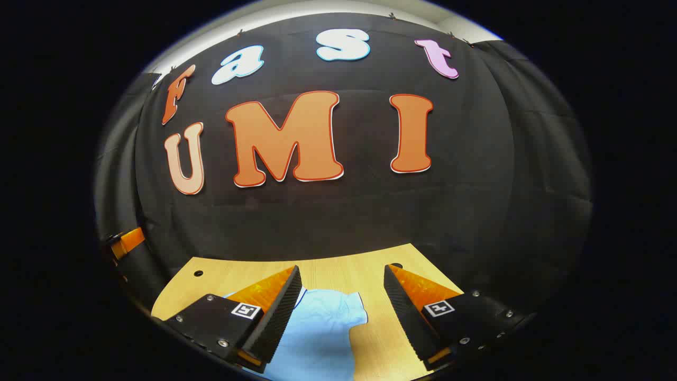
From where the picture was taken, the spot at (451, 192) is about 55.9 cm away.
Looking at the spot at (211, 232) and the spot at (212, 286), the one further back is the spot at (211, 232).
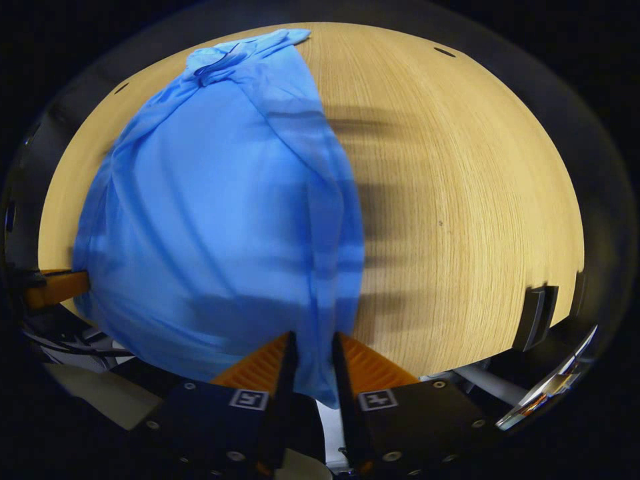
From where the picture was taken, the spot at (326, 335) is about 12.5 cm away.
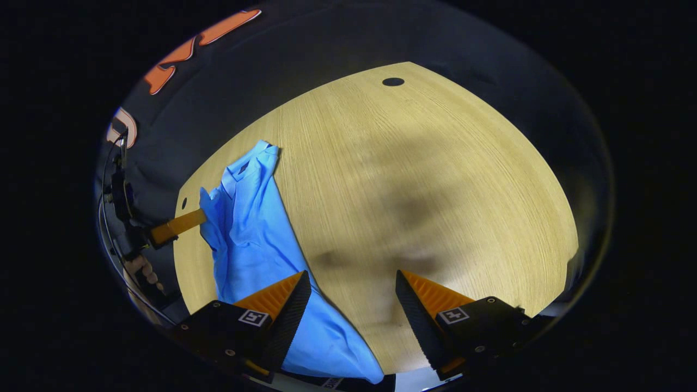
From where the picture was taken, the spot at (421, 181) is about 20.8 cm away.
